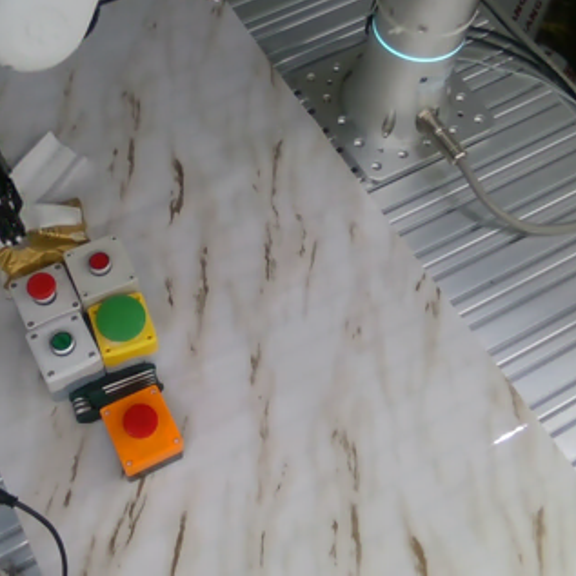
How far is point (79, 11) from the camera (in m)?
0.681
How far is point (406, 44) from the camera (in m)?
1.073
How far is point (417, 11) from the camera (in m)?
1.023
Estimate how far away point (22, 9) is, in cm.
65.3
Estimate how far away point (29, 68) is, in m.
0.701
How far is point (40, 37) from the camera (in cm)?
67.8
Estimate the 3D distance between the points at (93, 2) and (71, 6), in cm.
2.2
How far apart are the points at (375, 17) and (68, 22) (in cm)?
54.8
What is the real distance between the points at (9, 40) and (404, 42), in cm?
58.4
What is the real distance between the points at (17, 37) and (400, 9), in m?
0.553
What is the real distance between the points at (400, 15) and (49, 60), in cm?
52.2
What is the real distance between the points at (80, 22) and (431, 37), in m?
0.535
